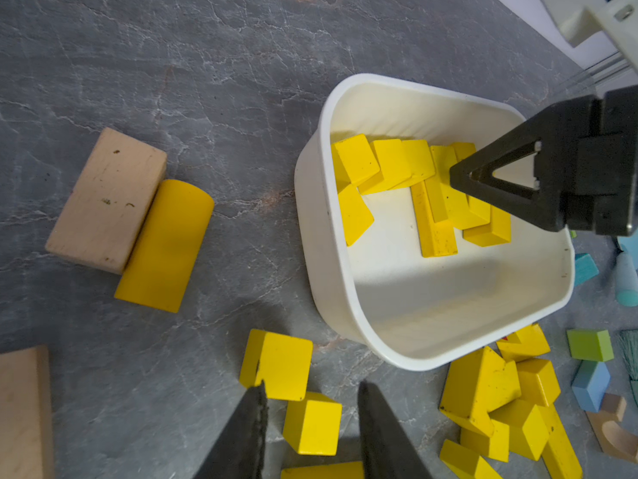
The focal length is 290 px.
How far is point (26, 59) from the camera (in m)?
0.153
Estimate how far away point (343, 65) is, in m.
0.262
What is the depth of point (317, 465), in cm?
18.3
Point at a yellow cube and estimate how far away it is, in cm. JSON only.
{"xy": [312, 424], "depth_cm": 16.1}
